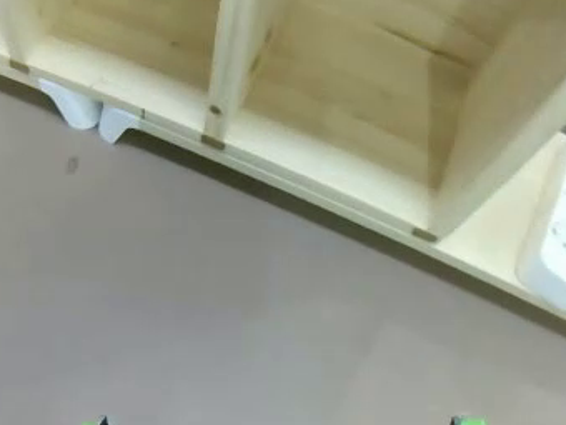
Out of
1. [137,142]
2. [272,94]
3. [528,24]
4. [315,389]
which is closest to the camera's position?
[528,24]

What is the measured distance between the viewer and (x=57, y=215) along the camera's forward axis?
0.501 meters

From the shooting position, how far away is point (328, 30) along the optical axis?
554mm

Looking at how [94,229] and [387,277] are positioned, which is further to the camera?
[387,277]

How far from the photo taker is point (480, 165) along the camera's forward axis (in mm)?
409

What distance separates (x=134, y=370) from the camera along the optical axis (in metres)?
0.457

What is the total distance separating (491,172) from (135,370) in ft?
1.004

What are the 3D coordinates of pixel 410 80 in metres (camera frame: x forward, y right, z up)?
(0.546, 0.118, 0.123)

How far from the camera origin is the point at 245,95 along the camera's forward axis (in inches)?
19.42

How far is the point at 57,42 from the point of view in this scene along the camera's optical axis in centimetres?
49.3

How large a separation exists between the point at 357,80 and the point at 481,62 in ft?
0.408

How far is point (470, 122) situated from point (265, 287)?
0.736 feet

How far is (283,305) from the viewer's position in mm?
505

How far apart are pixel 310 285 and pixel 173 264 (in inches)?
4.66

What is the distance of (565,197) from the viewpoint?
504 mm

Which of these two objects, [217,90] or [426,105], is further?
[426,105]

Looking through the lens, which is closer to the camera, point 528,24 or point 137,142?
point 528,24

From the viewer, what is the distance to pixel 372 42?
55.6 cm

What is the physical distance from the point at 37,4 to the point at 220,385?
34.9 centimetres

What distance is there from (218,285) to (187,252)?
40 millimetres

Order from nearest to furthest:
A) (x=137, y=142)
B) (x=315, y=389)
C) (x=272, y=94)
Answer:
(x=315, y=389), (x=272, y=94), (x=137, y=142)

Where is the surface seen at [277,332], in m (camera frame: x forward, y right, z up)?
(0.494, -0.005, -0.099)

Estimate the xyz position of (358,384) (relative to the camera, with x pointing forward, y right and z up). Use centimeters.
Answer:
(48.8, 6.4, -14.2)
